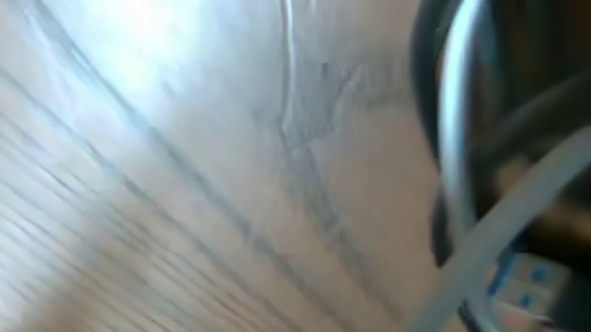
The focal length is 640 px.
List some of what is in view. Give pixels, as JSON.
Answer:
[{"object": "white cable", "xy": [433, 319]}]

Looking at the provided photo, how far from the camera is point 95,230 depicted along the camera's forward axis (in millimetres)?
160

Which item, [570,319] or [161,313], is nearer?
[570,319]

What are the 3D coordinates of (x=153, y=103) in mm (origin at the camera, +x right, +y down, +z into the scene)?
(-30, -13, 135)

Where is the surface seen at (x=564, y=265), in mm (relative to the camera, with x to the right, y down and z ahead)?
(56, 21, 134)

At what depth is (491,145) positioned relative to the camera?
0.403 ft

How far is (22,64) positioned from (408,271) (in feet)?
0.315

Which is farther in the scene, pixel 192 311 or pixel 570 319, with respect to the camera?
pixel 192 311

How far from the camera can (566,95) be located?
115mm

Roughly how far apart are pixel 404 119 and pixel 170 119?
48 millimetres

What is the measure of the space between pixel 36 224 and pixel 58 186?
0.017m

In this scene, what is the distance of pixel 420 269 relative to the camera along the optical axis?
145mm

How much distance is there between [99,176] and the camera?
150 millimetres

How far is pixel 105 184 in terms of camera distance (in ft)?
0.493

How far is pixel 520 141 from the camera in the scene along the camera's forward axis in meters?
0.120

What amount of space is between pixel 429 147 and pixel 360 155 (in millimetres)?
14

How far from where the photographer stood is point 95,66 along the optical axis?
13.3 cm

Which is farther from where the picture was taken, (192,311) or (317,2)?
(192,311)
